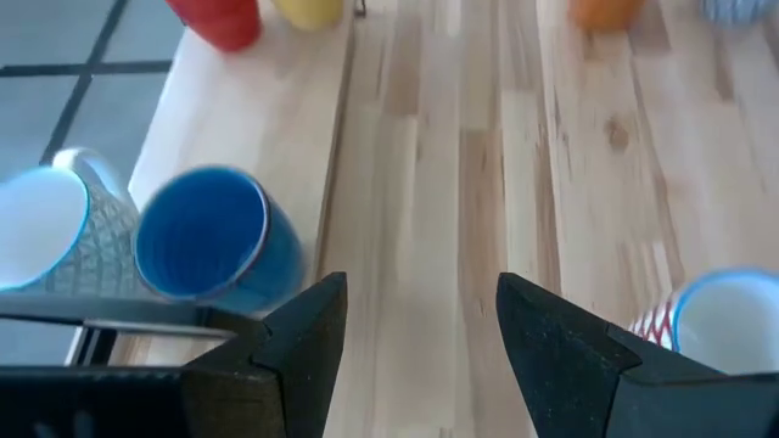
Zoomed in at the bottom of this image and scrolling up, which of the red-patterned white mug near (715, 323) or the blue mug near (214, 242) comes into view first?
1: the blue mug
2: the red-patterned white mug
2: the red-patterned white mug
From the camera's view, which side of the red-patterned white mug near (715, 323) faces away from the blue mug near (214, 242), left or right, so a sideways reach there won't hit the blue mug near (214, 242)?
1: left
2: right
2: right
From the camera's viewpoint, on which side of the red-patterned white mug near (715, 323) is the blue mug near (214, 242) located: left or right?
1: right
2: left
2: left
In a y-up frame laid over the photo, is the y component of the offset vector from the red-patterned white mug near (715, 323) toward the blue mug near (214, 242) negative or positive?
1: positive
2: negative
1: positive
